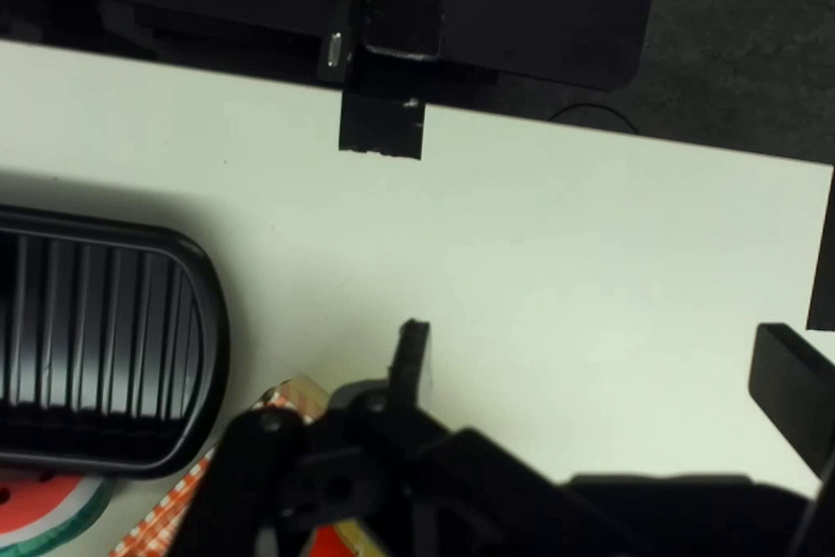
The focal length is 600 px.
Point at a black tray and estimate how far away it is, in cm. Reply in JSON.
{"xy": [117, 328], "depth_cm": 36.0}
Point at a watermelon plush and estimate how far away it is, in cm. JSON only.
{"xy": [16, 504], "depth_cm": 33.6}
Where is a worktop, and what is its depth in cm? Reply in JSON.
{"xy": [568, 240], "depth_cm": 38.4}
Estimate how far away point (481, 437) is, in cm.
9.7
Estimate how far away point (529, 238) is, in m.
0.38
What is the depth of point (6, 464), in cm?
34.4
